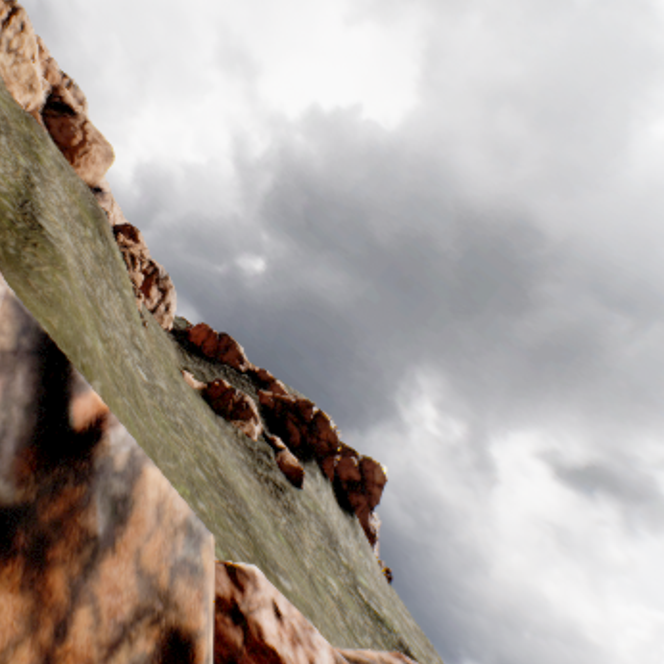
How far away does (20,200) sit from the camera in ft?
105

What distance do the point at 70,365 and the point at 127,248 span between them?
182 feet

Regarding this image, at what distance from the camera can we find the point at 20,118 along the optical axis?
45.2 metres

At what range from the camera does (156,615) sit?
487 centimetres

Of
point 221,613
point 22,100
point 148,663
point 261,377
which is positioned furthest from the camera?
point 261,377

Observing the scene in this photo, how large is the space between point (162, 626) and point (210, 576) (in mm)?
710

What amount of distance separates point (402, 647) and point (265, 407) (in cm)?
2377

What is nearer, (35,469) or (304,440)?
(35,469)

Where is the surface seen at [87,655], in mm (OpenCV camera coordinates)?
(-1632, 2047, 4189)

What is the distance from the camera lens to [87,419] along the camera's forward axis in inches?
170

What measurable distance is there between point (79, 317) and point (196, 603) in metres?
25.5

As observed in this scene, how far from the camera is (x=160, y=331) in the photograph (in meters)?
59.4

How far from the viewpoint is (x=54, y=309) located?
1013 inches

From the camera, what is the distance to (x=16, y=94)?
4892 centimetres

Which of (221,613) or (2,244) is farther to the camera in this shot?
(2,244)

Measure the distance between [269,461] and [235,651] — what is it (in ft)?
145

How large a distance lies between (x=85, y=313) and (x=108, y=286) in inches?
528

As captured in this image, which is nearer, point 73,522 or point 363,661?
point 73,522

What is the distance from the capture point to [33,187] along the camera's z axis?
36.4 meters

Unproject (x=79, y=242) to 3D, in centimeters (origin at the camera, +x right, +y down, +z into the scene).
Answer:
(-1806, -635, 4080)

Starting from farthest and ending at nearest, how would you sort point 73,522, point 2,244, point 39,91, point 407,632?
point 407,632
point 39,91
point 2,244
point 73,522

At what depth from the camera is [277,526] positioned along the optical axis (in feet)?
149

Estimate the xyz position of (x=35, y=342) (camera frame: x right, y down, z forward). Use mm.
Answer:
(-1982, 64, 3871)
